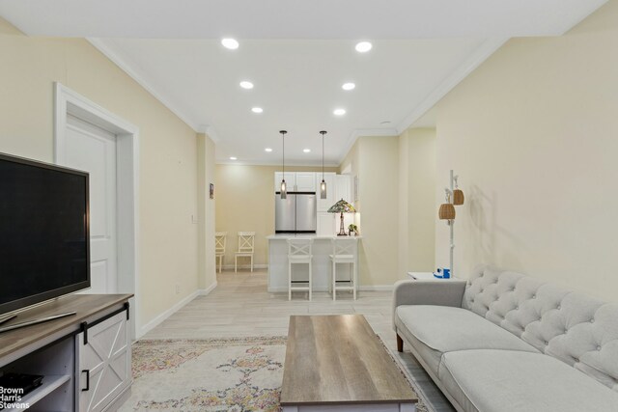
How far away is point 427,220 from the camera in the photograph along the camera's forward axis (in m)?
4.57

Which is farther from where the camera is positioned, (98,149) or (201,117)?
(201,117)

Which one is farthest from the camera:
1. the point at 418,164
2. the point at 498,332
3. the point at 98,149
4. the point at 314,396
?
the point at 418,164

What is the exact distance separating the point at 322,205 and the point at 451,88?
3.66 meters

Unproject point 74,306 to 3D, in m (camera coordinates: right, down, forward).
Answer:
(-1.42, 0.61, 1.75)

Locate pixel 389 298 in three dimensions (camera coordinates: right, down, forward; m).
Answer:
(1.27, 1.46, 4.55)

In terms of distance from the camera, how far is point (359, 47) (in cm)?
254

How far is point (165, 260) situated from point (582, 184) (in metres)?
4.06

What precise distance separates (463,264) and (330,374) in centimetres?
210

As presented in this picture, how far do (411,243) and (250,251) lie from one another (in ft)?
14.0

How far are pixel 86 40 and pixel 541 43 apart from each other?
11.4ft

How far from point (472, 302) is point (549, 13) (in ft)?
6.82

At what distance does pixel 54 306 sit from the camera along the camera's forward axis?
1740 mm

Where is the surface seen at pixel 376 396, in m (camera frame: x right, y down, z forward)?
(0.32, 0.90, 1.37)

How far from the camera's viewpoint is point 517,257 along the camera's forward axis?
89.6 inches

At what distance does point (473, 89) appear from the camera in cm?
284

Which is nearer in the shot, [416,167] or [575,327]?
[575,327]

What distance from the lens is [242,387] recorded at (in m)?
2.18

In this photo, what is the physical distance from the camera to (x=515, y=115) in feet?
7.50

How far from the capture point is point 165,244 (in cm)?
367

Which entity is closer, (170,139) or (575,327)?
(575,327)

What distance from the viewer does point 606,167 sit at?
1.61 m

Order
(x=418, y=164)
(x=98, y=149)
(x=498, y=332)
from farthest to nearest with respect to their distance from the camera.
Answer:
(x=418, y=164), (x=98, y=149), (x=498, y=332)
